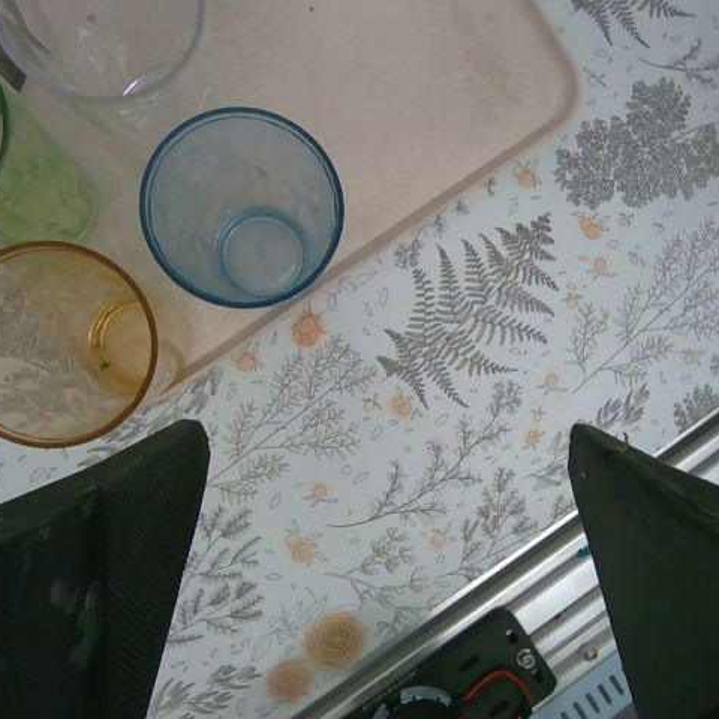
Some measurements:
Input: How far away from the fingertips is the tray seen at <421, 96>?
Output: Measured at the fingertips, my distance to the tray seen at <421, 96> is 313 mm.
